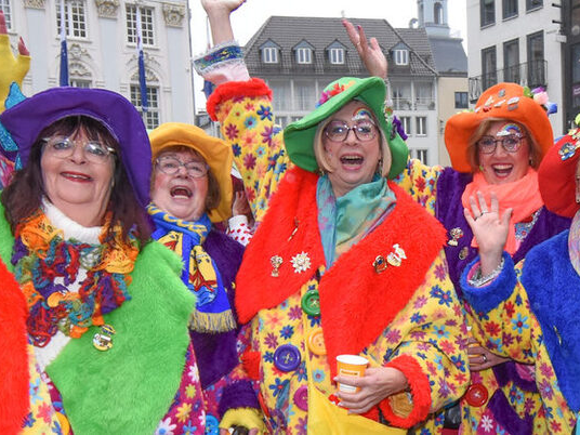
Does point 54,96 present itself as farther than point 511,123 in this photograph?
No

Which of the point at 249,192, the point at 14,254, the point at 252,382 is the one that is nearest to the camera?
the point at 14,254

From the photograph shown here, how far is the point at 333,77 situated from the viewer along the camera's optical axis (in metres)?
54.0

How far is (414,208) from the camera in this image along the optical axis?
3285 mm

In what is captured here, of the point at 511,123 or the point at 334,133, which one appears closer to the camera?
the point at 334,133

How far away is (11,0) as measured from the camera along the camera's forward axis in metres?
29.8

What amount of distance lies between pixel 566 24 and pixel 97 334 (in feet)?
92.3

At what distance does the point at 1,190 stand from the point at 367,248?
3.63 ft

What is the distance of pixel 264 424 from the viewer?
3313 mm

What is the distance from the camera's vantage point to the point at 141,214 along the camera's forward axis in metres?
2.87

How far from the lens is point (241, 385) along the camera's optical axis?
10.9 feet

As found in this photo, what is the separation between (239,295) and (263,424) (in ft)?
1.43

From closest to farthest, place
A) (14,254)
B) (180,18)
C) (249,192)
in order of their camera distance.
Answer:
(14,254), (249,192), (180,18)

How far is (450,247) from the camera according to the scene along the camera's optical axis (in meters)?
3.94

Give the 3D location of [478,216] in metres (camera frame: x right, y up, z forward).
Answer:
(0.66, 0.00, 3.31)

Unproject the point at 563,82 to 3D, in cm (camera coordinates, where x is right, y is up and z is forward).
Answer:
(846, 417, 2926)

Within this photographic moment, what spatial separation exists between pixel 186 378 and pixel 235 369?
574mm

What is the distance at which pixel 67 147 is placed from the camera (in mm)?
2816

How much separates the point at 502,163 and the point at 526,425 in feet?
4.26

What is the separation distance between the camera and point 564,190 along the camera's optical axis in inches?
132

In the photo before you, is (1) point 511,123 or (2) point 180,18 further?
(2) point 180,18

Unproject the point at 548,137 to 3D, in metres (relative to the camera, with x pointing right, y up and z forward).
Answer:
(1.24, 0.38, 4.56)

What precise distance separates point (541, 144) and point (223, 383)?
2.04 m
